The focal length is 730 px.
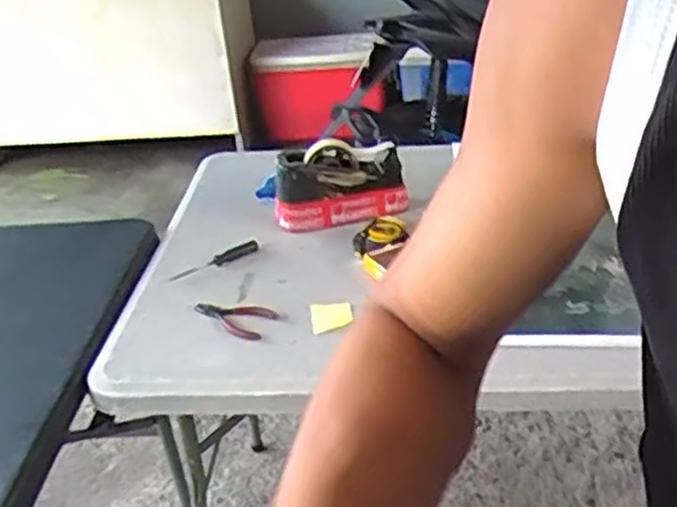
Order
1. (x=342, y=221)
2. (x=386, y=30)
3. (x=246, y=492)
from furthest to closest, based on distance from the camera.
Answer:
(x=386, y=30) > (x=246, y=492) > (x=342, y=221)

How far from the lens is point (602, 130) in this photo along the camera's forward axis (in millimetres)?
229

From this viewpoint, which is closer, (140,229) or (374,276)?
(374,276)

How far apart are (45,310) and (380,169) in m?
0.53

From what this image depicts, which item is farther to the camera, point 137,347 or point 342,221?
point 342,221

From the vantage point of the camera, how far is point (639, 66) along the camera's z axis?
0.688ft

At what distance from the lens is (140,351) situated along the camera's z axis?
89.0 cm

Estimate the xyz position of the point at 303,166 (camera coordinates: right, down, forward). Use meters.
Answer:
(-0.053, -0.132, 1.124)

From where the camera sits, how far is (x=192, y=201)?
1256 millimetres

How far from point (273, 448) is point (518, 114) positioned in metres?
1.66

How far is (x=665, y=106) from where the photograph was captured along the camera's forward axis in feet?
0.66

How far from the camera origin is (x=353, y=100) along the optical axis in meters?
2.22

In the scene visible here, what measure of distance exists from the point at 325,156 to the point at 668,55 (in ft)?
3.11

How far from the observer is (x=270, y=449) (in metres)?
1.80

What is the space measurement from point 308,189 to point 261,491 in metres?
0.90

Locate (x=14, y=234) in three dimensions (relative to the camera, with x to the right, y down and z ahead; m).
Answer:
(-0.524, -0.030, 1.214)

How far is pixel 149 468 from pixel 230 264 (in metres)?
0.91

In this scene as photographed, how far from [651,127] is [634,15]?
0.03 meters

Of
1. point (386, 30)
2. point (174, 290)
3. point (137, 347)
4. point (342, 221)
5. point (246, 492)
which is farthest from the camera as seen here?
point (386, 30)

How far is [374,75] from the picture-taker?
216.9 cm

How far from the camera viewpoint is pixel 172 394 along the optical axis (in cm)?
83.3

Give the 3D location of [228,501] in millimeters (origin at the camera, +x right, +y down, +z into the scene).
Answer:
(-251, 567, 1669)

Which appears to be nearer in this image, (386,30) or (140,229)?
(140,229)
